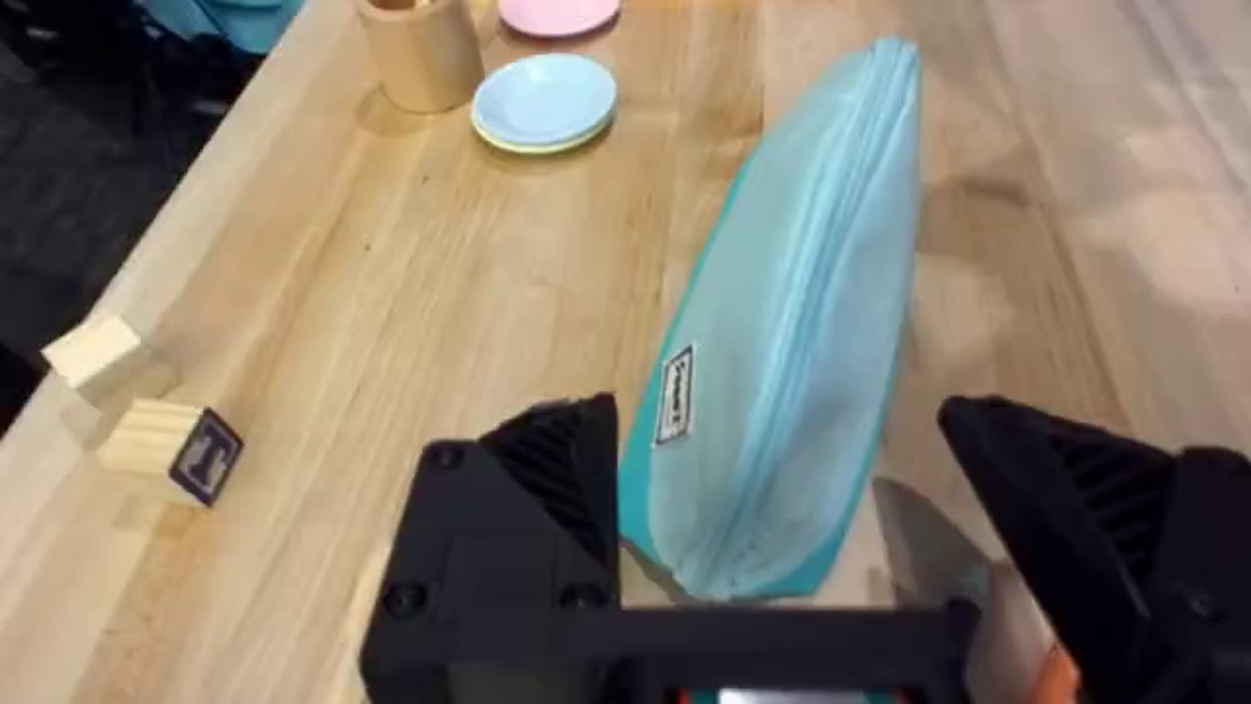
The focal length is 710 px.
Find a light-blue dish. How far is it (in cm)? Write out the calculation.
Location: (544, 98)
Edge pixels: (475, 99), (614, 99)
Apparent span = 614 - 475 = 139 px
True span: about 7.7 cm
Depth = focal length * true span / apparent span = 710 * 7.7 / 139 = 39.3 cm
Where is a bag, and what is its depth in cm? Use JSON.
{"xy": [763, 409], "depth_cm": 17.8}
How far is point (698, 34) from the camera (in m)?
0.443
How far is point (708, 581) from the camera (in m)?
0.206
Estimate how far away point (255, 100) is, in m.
0.429
